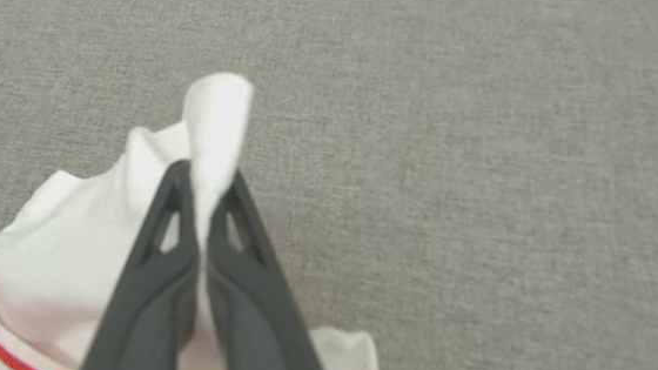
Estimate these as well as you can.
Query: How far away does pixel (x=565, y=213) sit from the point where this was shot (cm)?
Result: Around 19.2cm.
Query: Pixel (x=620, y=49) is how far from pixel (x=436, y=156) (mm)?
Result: About 83mm, straight-line.
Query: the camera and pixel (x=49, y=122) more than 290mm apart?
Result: nope
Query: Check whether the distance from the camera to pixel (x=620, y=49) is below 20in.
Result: yep
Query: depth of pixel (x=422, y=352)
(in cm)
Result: 17.1cm or so.
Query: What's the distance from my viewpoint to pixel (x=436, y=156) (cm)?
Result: Its depth is about 19.9cm.
